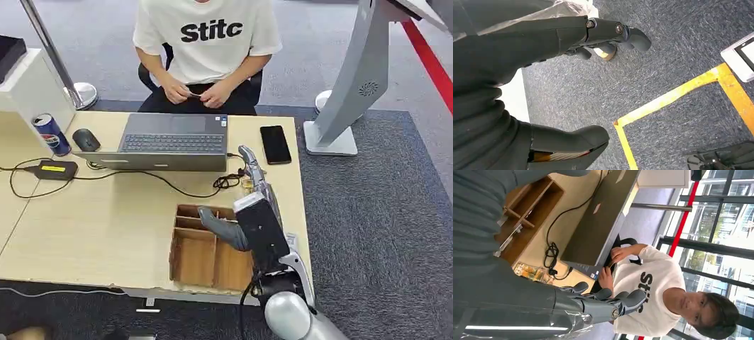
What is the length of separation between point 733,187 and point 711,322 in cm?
362.0

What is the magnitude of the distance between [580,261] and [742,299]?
135.28 inches

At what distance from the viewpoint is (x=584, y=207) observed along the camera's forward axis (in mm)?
540

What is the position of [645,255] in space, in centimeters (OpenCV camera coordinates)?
(28.0, -0.6, 103.6)

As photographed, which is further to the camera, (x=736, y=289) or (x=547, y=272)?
(x=736, y=289)

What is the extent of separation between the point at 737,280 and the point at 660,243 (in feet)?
5.16

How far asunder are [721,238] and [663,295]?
3084 mm

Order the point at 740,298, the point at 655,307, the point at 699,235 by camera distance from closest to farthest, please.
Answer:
the point at 655,307 < the point at 740,298 < the point at 699,235

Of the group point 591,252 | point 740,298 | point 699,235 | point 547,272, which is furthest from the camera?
point 699,235

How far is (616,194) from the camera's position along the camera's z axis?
0.39 metres

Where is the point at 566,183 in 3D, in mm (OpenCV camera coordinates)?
(-111, -218, 457)

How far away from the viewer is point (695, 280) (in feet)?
10.19

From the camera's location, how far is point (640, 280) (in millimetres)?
976

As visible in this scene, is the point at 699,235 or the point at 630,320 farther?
the point at 699,235

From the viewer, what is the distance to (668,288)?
0.90 m

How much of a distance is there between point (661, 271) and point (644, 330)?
36.3cm

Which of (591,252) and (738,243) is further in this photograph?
(738,243)

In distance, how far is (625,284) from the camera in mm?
1003

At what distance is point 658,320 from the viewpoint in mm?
860

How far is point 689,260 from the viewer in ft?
10.73

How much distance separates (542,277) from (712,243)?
352.3 cm

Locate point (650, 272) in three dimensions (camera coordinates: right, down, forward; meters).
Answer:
(0.295, 0.106, 0.965)

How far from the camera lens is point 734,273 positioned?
110.36 inches
